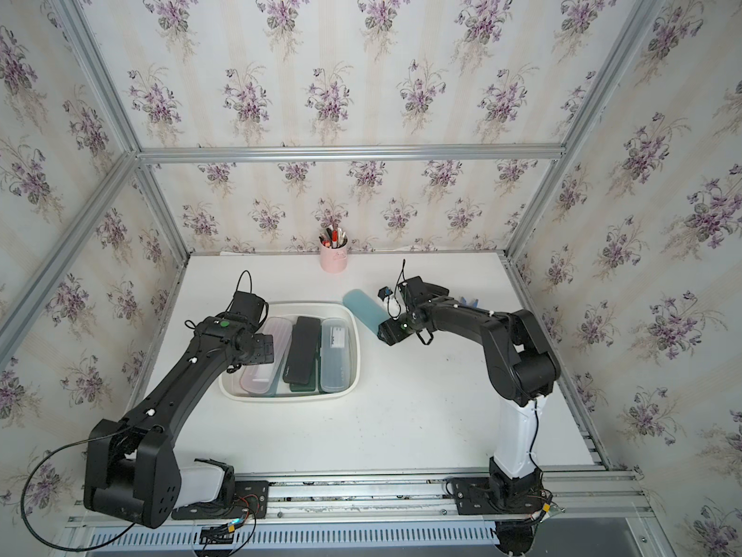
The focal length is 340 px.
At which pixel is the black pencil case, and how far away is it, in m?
(304, 340), 0.955 m
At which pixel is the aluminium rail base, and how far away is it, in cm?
(308, 511), 73.4 cm
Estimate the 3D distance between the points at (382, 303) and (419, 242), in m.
0.407
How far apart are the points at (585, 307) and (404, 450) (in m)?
0.625
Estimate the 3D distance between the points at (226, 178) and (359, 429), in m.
0.808
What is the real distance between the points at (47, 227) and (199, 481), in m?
0.580
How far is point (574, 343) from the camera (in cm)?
98.2
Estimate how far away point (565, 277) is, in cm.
101.8
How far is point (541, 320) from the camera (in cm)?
111.5
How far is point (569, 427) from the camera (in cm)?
86.7
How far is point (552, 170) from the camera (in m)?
1.010
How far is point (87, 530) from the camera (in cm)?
71.2
